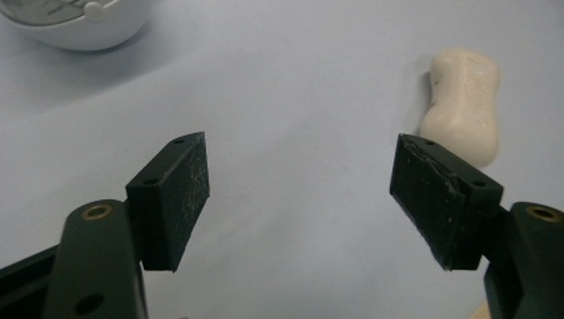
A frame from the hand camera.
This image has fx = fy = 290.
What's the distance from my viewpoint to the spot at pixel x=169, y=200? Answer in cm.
8 cm

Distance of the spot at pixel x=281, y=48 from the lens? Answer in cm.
22 cm

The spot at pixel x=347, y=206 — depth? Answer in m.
0.18 m

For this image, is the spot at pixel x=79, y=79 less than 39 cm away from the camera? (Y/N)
Y

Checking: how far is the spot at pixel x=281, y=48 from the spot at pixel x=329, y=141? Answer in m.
0.08 m

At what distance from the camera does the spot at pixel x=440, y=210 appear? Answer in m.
0.08 m

